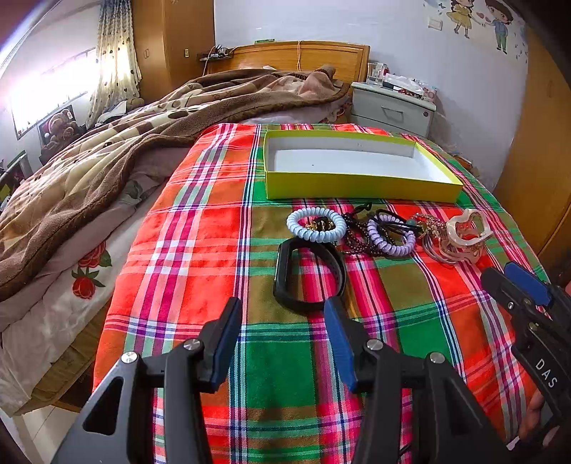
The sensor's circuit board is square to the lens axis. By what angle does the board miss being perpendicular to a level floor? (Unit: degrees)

44

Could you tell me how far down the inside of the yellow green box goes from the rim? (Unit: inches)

1.2

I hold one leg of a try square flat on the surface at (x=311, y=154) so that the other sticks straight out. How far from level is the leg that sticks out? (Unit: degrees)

89

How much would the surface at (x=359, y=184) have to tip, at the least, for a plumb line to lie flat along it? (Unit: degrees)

3

